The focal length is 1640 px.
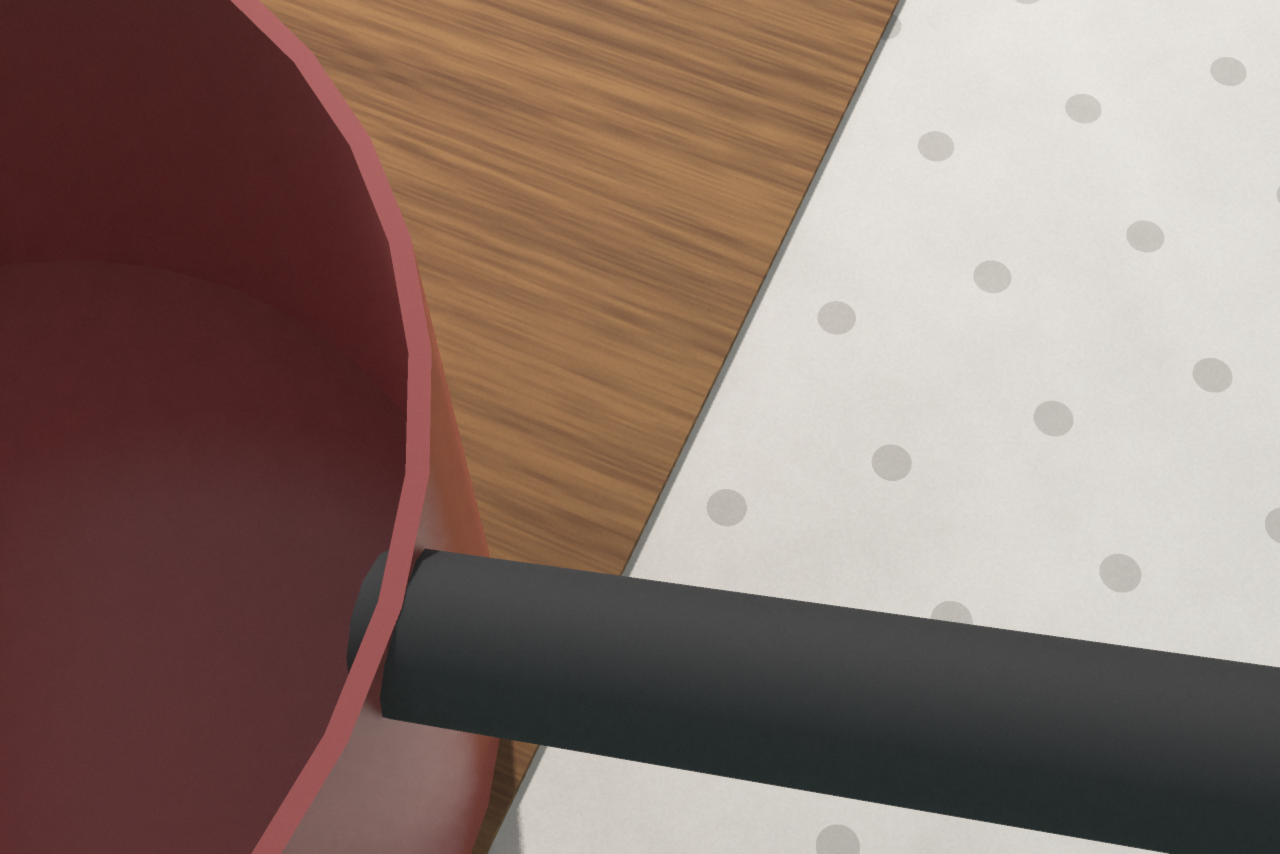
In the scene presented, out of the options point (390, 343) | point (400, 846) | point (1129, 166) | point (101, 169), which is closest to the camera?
point (400, 846)

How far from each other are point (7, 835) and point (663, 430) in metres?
0.145

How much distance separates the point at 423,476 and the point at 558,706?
0.034m

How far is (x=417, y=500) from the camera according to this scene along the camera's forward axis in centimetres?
20.2

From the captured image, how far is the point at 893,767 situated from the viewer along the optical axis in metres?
0.179

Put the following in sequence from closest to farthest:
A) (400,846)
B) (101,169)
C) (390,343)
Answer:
(400,846)
(390,343)
(101,169)

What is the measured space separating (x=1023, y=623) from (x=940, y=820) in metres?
0.042

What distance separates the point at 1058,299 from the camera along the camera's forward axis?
345mm

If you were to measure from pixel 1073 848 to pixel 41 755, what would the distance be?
0.190 meters

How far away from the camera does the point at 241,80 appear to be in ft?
0.846

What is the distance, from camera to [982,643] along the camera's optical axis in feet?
0.595

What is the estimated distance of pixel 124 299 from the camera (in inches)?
13.54

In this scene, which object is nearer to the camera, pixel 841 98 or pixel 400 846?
pixel 400 846

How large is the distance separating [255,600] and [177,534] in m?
0.022

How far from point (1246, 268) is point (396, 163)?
0.605ft

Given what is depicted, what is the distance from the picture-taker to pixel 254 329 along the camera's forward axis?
0.340m

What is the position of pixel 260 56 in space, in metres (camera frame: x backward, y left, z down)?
(-0.243, 0.056, -0.055)

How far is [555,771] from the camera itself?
30.6 centimetres

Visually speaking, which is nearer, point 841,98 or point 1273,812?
point 1273,812

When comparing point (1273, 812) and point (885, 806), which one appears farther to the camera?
point (885, 806)

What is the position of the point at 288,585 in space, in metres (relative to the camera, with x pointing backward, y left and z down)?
(-0.316, 0.068, 0.031)

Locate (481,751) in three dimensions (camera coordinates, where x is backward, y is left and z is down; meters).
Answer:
(-0.283, 0.027, 0.056)

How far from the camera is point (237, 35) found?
0.245m
